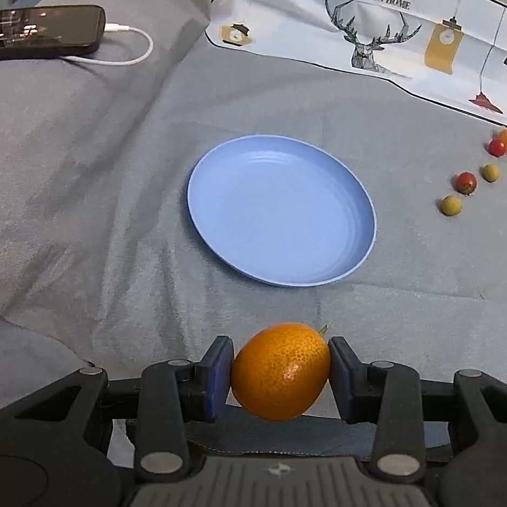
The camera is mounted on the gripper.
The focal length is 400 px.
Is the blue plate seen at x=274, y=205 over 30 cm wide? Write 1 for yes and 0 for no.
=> 0
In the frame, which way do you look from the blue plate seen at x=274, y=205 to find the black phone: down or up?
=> up
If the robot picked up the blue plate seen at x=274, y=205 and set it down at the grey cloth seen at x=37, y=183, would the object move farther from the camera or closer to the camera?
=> closer
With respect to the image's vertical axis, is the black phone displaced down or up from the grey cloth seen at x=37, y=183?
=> up
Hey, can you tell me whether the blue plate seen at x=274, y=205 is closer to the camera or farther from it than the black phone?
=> farther
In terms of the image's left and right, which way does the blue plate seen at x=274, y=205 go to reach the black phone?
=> left
